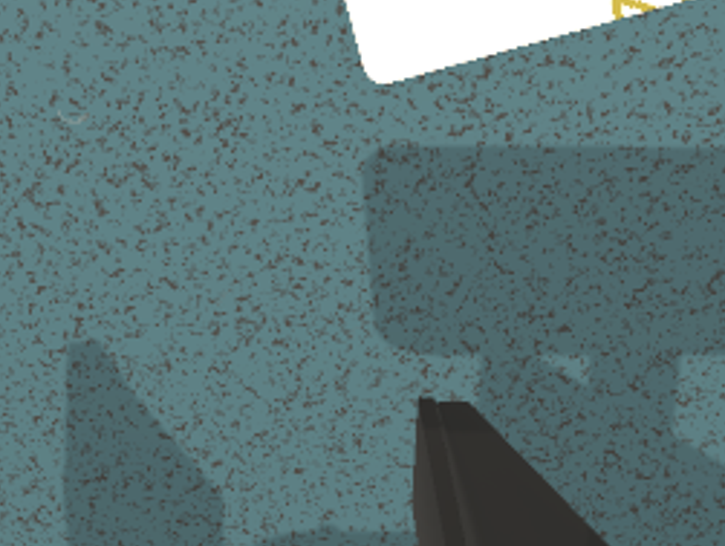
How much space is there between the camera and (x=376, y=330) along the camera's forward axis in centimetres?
20.3

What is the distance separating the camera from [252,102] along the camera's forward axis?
180 mm

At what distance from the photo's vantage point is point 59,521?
218mm

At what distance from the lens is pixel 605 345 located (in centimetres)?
20.8

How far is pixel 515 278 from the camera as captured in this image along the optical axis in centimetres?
20.0

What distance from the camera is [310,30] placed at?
175 mm

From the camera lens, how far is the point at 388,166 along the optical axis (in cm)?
18.7
